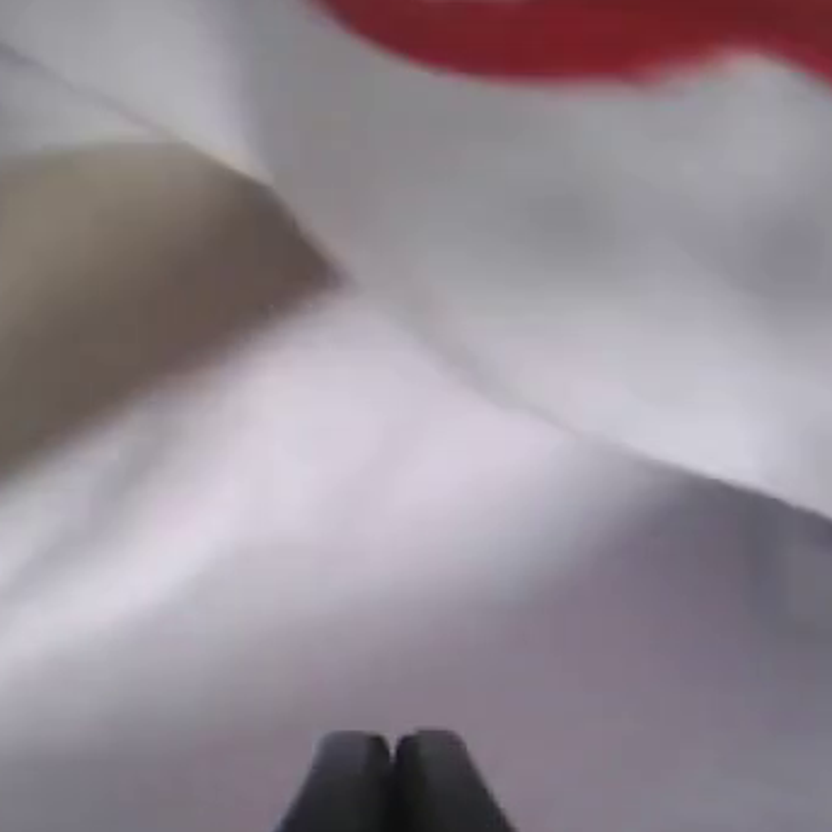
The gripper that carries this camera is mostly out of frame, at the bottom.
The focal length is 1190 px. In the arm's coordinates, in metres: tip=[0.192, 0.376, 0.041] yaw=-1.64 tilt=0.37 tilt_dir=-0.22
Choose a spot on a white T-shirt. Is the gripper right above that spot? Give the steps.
White T-shirt: pixel (632, 564)
Where the gripper would land: (355, 724)
Offset right in the image: about 0.040 m
Offset up in the image: about 0.023 m
Image right, in the arm's axes = (cos(yaw), sin(yaw)) = (cos(-1.64), sin(-1.64)) = (-0.069, -0.998)
Image up, in the arm's axes = (-sin(yaw), cos(yaw)) = (0.998, -0.069)
Move = offset right * image right + offset up * image up = 0.040 * (-0.069, -0.998) + 0.023 * (0.998, -0.069) = (0.020, -0.042) m
Target = tip + move = (0.192, 0.376) + (0.020, -0.042) = (0.212, 0.334) m
Length of the move = sqrt(0.020^2 + (-0.042)^2) = 0.047 m
Lined up (within 0.02 m)? 0.047 >= 0.02, so no
